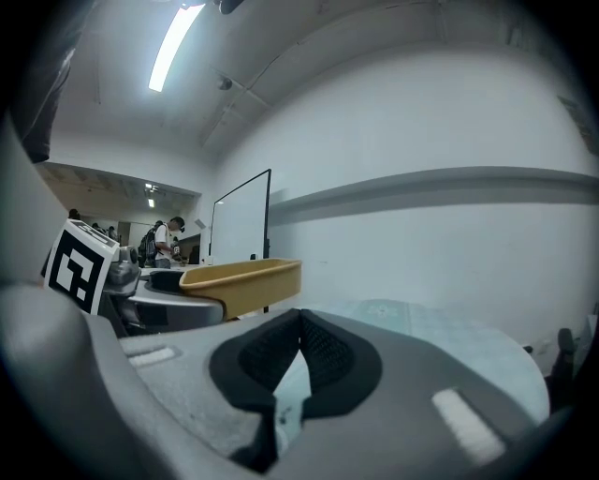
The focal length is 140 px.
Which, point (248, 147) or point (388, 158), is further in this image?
point (248, 147)

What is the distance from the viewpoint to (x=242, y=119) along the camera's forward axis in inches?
72.13

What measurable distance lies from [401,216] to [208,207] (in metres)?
3.109

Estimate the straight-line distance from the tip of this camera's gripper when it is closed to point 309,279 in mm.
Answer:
1080

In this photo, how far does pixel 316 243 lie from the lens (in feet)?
3.716

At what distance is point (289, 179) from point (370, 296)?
1112 millimetres

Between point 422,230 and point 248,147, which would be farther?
point 248,147

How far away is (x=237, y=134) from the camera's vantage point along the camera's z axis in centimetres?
219.6

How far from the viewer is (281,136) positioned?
134.2cm

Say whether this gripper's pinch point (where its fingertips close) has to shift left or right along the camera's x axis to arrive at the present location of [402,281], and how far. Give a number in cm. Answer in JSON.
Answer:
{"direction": "right", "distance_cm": 62.6}

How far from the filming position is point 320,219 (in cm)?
113.0

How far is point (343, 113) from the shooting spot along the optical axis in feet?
2.963

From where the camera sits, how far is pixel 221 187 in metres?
2.247

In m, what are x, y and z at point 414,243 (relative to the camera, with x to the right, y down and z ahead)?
(0.675, 0.025, 0.712)

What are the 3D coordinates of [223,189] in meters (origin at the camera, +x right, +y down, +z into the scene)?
(-1.323, -0.837, 2.161)

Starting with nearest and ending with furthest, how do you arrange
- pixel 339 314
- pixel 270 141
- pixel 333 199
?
pixel 339 314, pixel 333 199, pixel 270 141

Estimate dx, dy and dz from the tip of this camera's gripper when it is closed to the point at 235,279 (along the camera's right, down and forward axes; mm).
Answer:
(-63, -10, 33)

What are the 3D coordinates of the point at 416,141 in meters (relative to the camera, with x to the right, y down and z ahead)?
(0.680, -0.574, 0.589)

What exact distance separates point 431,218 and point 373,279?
0.521 m

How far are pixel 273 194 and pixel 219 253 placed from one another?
3.135 ft

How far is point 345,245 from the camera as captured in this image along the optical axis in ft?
3.228

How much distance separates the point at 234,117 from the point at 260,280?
284.9 centimetres

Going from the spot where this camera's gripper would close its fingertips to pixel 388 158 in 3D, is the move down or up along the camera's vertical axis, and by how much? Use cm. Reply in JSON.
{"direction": "up", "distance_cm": 53.0}

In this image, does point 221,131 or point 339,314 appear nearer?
point 339,314

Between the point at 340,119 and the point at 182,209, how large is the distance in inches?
205.06

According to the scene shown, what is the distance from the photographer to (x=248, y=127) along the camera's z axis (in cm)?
194.7

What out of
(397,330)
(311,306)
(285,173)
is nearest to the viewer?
(397,330)
